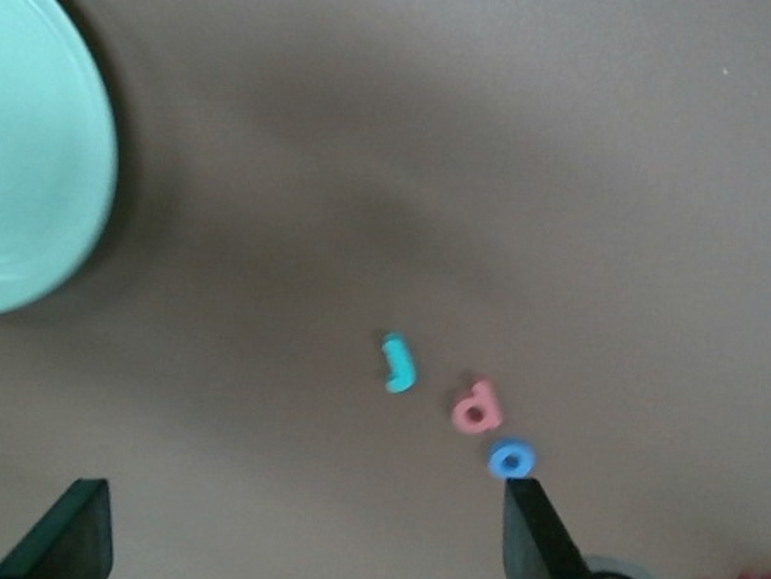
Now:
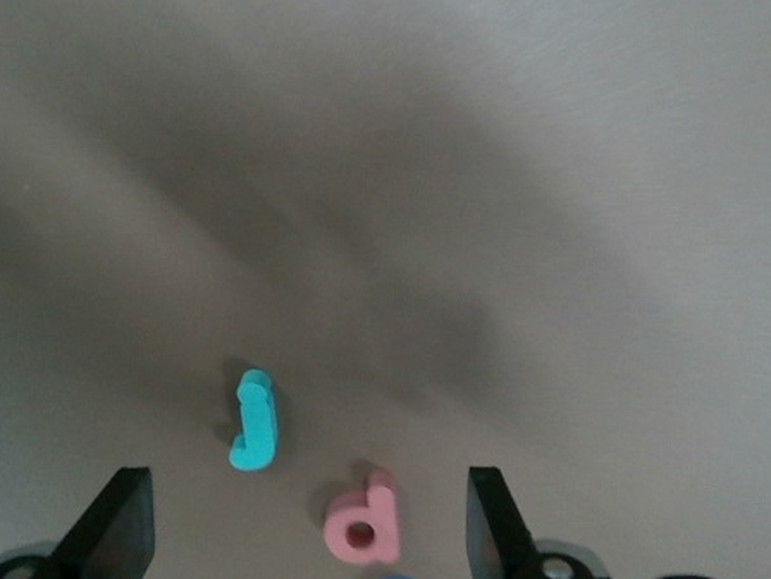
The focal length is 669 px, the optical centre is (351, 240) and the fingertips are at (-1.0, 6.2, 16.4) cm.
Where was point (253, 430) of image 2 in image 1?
[398, 368]
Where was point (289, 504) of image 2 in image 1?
[429, 406]
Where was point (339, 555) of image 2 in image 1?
[465, 431]
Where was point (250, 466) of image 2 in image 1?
[400, 388]
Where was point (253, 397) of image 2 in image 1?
[394, 348]
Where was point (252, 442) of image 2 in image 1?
[398, 374]
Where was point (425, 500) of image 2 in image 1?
[511, 385]
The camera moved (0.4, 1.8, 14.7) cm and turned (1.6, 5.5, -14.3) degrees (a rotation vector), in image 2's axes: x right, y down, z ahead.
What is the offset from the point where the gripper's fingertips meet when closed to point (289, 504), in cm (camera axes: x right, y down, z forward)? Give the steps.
Match in image 1: (429, 406)
Lens distortion: small
Corrected for the turn = (429, 406) rotated by (-1.6, -5.5, 14.3) degrees = (320, 431)
Parallax in y = 431 - 504 = -73 px
Pixels from centre = 431 - 240 = 191 px
Depth = (focal length * move down - pixels from centre * move ahead) / parallax = (669 * 1.8 - 191 * 14.7) / (-73) = (1204.2 - 2807.7) / (-73) = -1603.5 / (-73) = 22.0 cm
Right of the camera = (x - centre x) * depth / focal length = (289 - 351) * 22.0 / 669 = -2.0 cm
Down from the camera = (y - centre y) * depth / focal length = (504 - 240) * 22.0 / 669 = 8.7 cm
Offset = (right, down, depth) - fingertips = (-2.0, 8.7, 22.0) - (-1.0, 6.2, 16.4) = (-1.0, 2.5, 5.6) cm
Between the fingers? no
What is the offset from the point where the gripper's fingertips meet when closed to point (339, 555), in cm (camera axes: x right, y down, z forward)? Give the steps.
Match in image 1: (465, 431)
Lens distortion: small
Corrected for the turn = (465, 431) rotated by (-1.6, -5.5, 14.3) degrees = (348, 464)
Parallax in y = 464 - 555 = -91 px
Pixels from centre = 464 - 240 = 224 px
Depth = (focal length * move down - pixels from centre * move ahead) / parallax = (669 * 1.8 - 224 * 14.7) / (-91) = (1204.2 - 3292.8) / (-91) = -2088.6 / (-91) = 23.0 cm
Right of the camera = (x - centre x) * depth / focal length = (339 - 351) * 23.0 / 669 = -0.4 cm
Down from the camera = (y - centre y) * depth / focal length = (555 - 240) * 23.0 / 669 = 10.8 cm
Offset = (right, down, depth) - fingertips = (-0.4, 10.8, 23.0) - (-1.0, 6.2, 16.4) = (0.6, 4.6, 6.6) cm
Between the fingers? no
